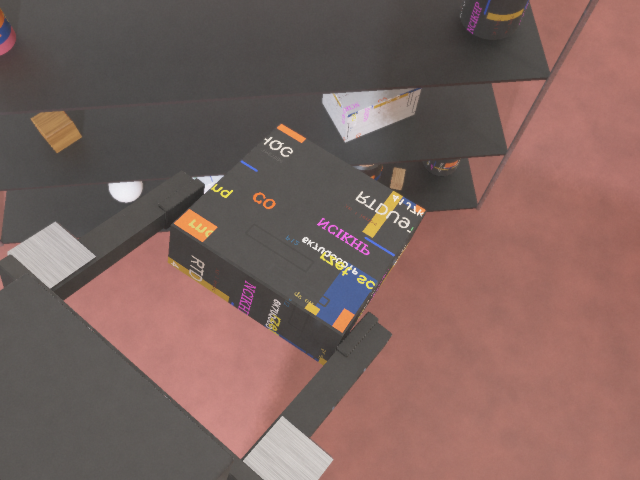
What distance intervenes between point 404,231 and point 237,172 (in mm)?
75

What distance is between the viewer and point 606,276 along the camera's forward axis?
109.3cm

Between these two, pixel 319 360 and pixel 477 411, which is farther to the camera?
pixel 477 411

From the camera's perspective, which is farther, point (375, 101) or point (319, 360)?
point (375, 101)

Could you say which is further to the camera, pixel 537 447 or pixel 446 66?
pixel 537 447

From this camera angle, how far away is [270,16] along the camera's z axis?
828 millimetres

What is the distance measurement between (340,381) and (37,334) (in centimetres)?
10.3

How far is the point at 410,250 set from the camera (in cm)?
110.5

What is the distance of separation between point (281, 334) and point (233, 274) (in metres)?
0.032

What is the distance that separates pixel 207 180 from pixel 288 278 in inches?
33.81

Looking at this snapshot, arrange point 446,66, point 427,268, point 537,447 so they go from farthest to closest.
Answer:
point 427,268 > point 537,447 > point 446,66

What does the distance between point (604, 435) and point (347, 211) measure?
0.897 metres

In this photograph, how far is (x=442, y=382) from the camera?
3.331 ft

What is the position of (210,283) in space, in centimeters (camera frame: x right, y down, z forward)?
(-4.4, 1.8, 25.6)

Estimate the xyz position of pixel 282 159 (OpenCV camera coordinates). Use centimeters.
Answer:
(-1.6, -3.5, 27.8)

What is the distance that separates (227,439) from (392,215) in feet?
2.590

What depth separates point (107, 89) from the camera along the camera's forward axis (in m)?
0.777

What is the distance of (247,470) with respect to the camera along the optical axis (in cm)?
19.7

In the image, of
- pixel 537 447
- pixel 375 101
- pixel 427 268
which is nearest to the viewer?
pixel 375 101

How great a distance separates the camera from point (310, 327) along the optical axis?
23.9 cm

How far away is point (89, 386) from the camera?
0.187 meters

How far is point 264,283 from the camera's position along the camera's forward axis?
0.237 meters

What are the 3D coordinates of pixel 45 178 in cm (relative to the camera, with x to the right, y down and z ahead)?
(-40.5, -9.1, 93.4)
